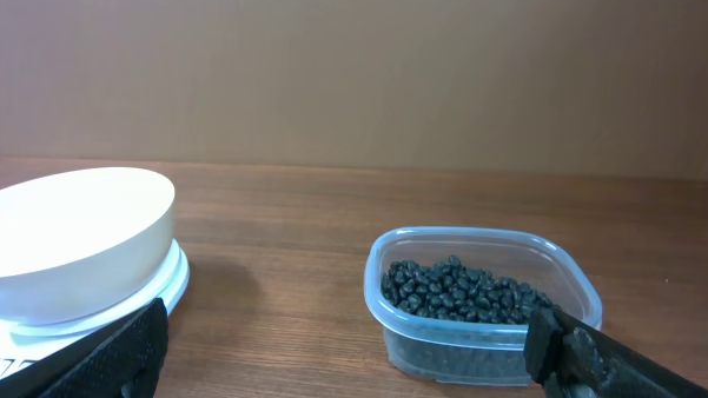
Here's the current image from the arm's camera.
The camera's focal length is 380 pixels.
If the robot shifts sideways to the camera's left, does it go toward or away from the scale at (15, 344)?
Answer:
toward
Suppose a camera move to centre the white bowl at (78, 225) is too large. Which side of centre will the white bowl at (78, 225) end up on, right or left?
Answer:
right
